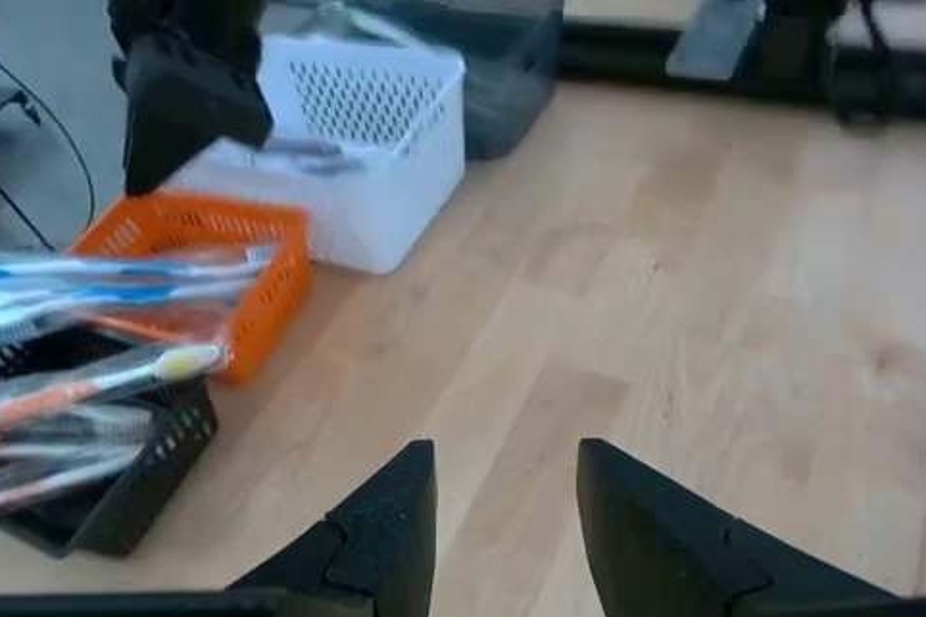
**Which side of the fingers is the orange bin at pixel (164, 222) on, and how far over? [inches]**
Roughly 8.4 inches left.

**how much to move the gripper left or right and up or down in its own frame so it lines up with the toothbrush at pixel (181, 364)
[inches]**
It's 5.6 inches left and 2.2 inches down.

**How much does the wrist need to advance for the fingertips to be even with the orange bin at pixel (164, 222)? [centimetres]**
Looks like 35.2 centimetres.

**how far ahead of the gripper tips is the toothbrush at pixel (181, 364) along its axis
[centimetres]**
19.1 centimetres ahead.

